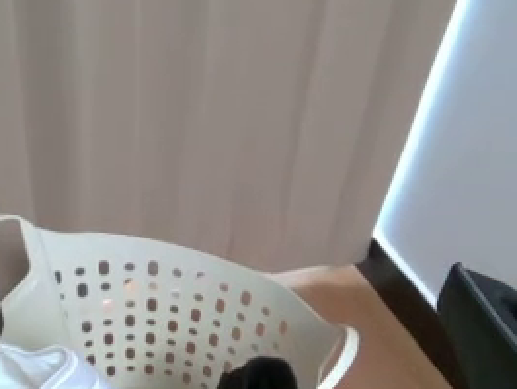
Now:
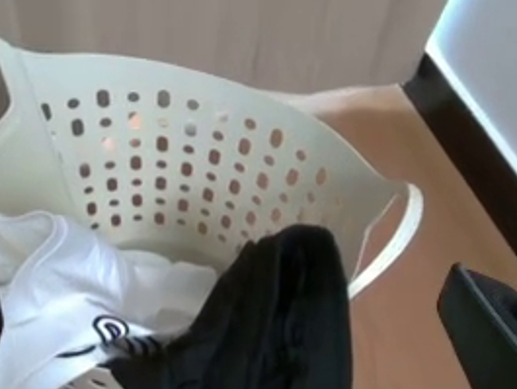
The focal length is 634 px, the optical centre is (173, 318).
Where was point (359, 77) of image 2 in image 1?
[319, 257]
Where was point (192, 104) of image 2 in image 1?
[176, 272]
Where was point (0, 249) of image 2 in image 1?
[20, 378]
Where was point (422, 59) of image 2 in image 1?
[371, 244]
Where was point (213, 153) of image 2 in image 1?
[194, 312]
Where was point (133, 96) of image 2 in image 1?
[129, 266]
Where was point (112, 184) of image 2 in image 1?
[109, 339]
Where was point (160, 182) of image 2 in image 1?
[150, 337]
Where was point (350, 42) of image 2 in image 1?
[308, 227]
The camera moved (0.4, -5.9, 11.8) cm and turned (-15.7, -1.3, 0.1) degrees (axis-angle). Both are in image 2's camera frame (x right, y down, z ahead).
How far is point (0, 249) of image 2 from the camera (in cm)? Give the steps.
Match in image 1: (20, 378)
Lens distortion: small
Corrected for the turn = (20, 378) rotated by (15.7, 1.3, -0.1) degrees = (33, 203)
Parallax in y = 203 − 249 = -46 px
Pixels from centre = 203 − 318 = -115 px
Depth = (focal length × move down − pixels from centre × move ahead) ÷ parallax = (634 × (-5.9) − (-115) × 11.8) ÷ (-46) = (-3740.6 − (-1357)) ÷ (-46) = -2383.6 ÷ (-46) = 51.8 cm
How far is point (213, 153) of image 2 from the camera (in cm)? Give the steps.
Match in image 1: (194, 312)
Lens distortion: small
Corrected for the turn = (194, 312) rotated by (15.7, 1.3, -0.1) degrees = (210, 133)
Parallax in y = 133 − 153 = -20 px
Pixels from centre = 133 − 318 = -185 px
Depth = (focal length × move down − pixels from centre × move ahead) ÷ parallax = (634 × (-5.9) − (-185) × 11.8) ÷ (-20) = (-3740.6 − (-2183)) ÷ (-20) = -1557.6 ÷ (-20) = 77.9 cm
